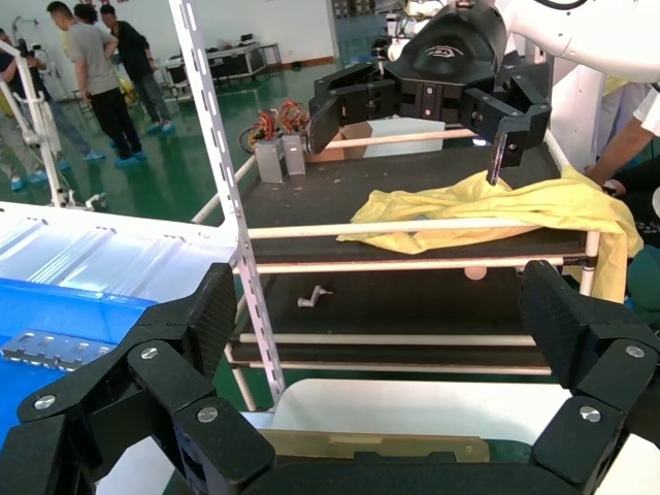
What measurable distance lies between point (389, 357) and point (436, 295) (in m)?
0.331

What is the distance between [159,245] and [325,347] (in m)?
0.884

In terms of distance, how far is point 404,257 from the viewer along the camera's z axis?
1.187 metres

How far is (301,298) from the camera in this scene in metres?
1.646

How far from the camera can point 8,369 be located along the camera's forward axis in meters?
0.471

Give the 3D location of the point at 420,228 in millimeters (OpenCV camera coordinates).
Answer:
(232, -49, 1144)

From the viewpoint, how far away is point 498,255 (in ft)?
3.707

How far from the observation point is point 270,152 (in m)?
1.602

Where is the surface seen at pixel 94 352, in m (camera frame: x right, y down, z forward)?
(-0.242, 0.108, 0.469)

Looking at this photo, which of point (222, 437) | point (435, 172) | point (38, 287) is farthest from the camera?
point (435, 172)

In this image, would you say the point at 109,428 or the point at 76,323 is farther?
the point at 76,323

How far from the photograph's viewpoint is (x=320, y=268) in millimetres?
1230

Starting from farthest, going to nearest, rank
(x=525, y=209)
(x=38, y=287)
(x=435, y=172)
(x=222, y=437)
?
(x=435, y=172), (x=525, y=209), (x=38, y=287), (x=222, y=437)

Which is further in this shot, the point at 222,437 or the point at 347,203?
the point at 347,203

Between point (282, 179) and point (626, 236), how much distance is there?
1.099 metres

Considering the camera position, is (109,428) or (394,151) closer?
(109,428)

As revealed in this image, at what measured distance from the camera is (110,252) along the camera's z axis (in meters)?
0.689

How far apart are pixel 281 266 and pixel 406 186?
1.804ft

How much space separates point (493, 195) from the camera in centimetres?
121.8

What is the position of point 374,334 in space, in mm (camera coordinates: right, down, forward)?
(148, 286, 1469)

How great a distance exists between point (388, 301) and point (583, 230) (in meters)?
0.698

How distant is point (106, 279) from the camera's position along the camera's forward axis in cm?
62.9

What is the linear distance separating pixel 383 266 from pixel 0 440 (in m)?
0.911
